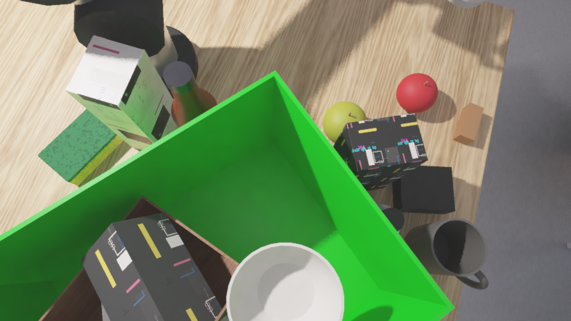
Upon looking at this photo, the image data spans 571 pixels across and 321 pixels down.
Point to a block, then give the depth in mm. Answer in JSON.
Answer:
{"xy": [468, 123], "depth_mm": 610}

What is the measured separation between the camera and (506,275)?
133.7 cm

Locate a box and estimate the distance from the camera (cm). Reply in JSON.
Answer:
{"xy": [425, 191], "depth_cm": 56.2}

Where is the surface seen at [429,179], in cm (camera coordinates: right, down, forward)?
(22.5, 2.9, 56.8)

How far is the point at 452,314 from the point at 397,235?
0.287 meters

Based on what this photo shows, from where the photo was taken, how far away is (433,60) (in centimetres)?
66.9

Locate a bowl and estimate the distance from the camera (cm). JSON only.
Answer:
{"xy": [285, 286], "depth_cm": 39.5}

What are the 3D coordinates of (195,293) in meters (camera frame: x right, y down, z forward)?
(-0.094, 0.139, 0.381)

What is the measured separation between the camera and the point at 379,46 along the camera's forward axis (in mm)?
671

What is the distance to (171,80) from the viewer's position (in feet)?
1.251

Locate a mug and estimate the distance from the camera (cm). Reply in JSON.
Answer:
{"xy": [450, 249], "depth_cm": 56.9}

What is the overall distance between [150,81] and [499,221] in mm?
1396

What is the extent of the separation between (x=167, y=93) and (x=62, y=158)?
196 millimetres

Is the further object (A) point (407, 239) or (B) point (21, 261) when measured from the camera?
(A) point (407, 239)

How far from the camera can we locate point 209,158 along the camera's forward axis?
19.77 inches

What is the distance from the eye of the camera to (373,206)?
368mm

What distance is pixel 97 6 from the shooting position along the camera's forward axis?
16.04 inches

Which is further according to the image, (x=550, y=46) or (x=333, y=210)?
(x=550, y=46)

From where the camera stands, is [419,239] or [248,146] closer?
[419,239]

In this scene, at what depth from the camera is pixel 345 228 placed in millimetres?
519

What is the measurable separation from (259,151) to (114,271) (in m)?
0.297
